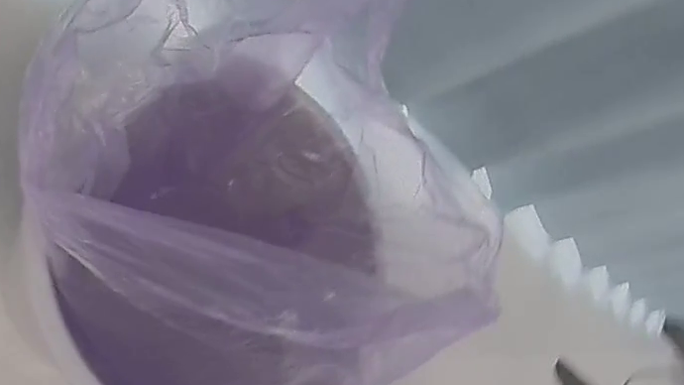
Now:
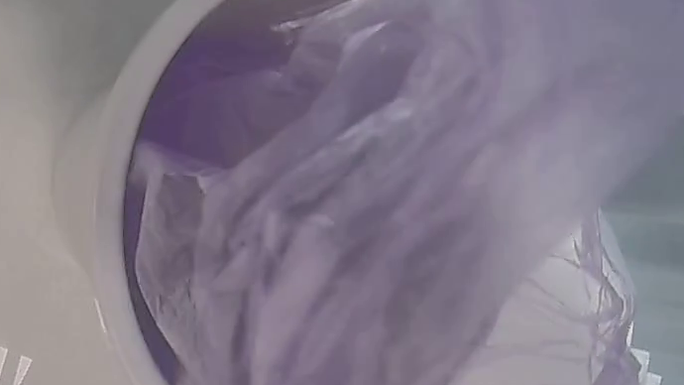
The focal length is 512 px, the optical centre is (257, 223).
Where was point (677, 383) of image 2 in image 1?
[642, 286]
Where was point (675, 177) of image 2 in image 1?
[535, 112]
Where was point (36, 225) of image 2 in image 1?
[3, 346]
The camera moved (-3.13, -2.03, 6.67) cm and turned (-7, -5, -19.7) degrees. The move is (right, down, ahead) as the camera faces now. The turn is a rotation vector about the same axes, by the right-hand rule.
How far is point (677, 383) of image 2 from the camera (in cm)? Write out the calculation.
Same point in image 1: (642, 286)
Lens distortion: too large to triangulate
Estimated depth ~ 101.1 cm
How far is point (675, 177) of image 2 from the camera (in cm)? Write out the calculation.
Same point in image 1: (535, 112)
Lens distortion: too large to triangulate
Estimated depth ~ 47.0 cm
